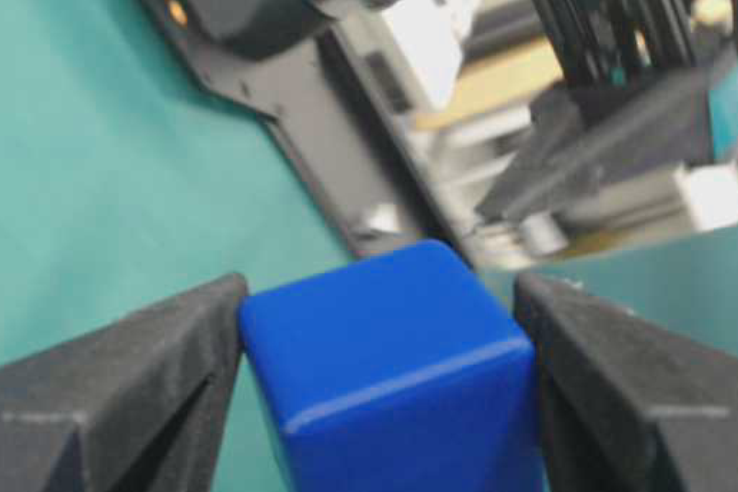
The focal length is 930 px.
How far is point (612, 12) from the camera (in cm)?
32.5
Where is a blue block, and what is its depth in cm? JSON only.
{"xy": [395, 368], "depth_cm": 11.8}
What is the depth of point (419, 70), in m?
0.921
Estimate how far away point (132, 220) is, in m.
0.521
